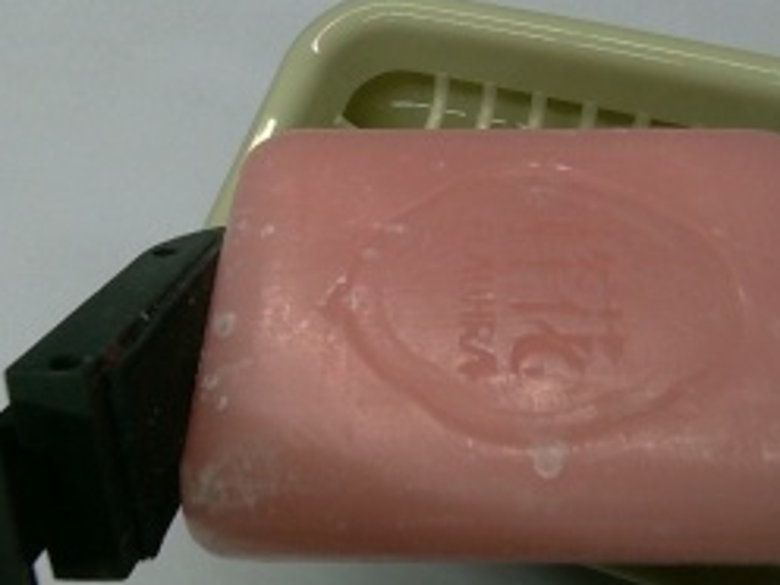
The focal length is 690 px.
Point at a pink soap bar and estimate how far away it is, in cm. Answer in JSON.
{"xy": [539, 366], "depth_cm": 6.8}
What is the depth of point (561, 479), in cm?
6.4
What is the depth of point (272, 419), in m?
0.067
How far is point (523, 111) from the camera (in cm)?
13.3
